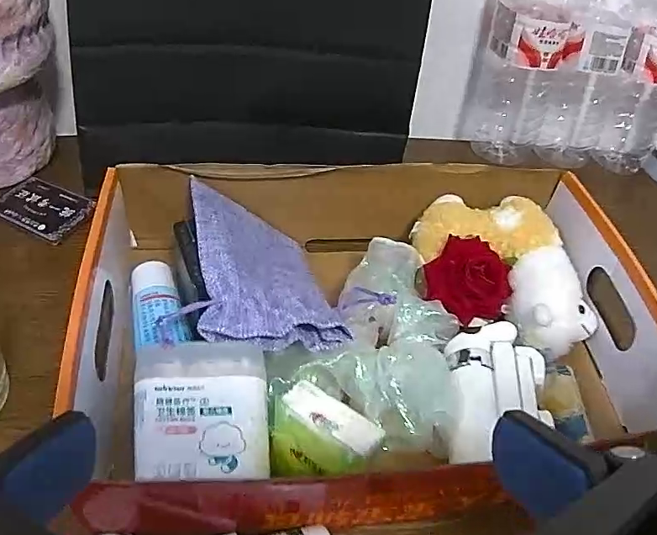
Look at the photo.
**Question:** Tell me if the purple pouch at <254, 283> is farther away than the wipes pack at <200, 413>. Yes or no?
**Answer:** Yes

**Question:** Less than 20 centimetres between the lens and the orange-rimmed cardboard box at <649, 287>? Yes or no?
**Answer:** No

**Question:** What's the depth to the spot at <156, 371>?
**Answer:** Approximately 28.6 centimetres

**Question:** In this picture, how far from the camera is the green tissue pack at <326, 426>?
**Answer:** Approximately 26.4 centimetres

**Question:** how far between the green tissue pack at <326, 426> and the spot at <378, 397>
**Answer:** Approximately 6.0 centimetres

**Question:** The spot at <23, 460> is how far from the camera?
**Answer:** Approximately 10.2 centimetres

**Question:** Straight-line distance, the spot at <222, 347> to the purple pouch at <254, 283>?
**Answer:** Approximately 5.4 centimetres

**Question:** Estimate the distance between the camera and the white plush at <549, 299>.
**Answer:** Approximately 37.4 centimetres

